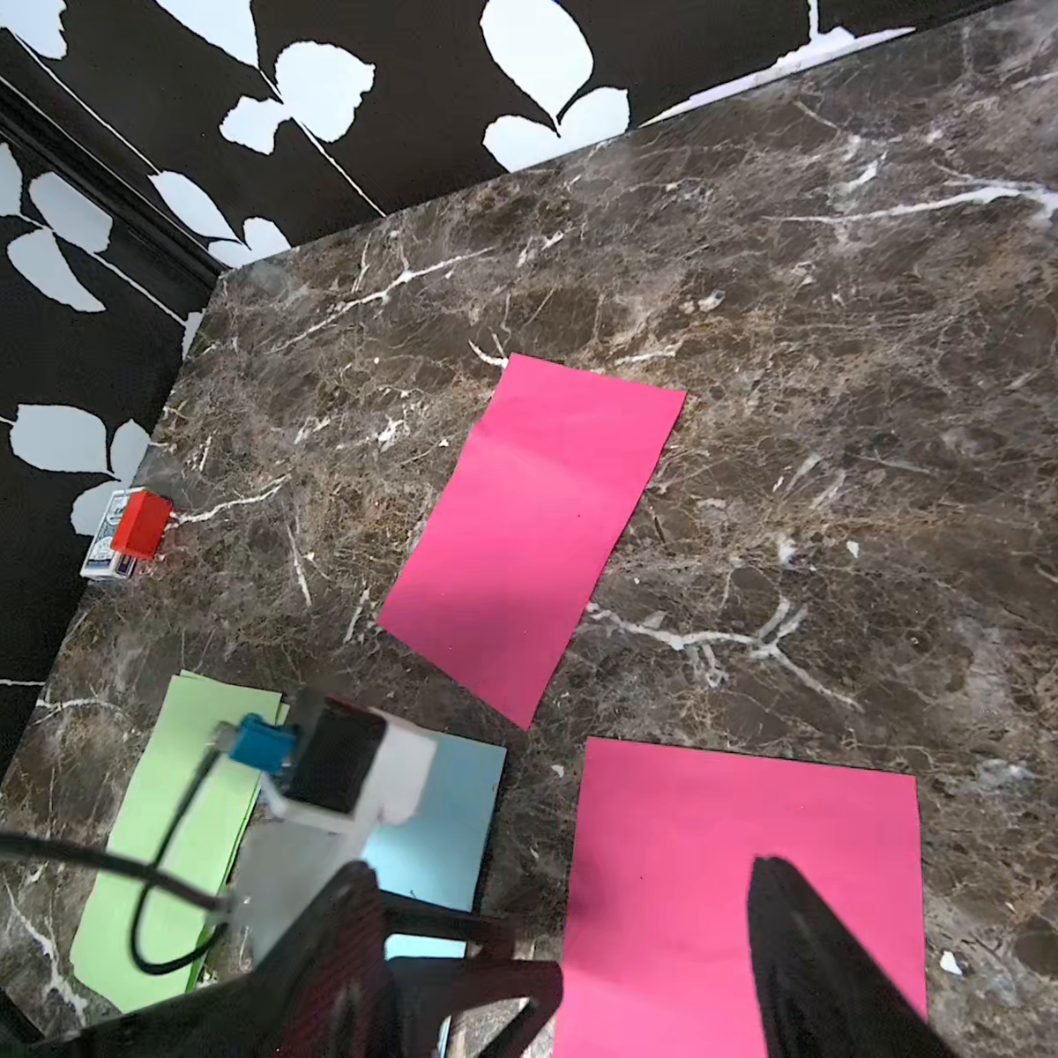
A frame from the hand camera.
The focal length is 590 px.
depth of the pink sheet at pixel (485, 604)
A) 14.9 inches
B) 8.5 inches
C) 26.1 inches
A)
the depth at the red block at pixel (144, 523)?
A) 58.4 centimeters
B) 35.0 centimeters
A)
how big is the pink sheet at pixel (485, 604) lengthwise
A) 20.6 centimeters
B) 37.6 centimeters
A)
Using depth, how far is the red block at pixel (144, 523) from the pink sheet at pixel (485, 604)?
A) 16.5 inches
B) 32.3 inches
A)
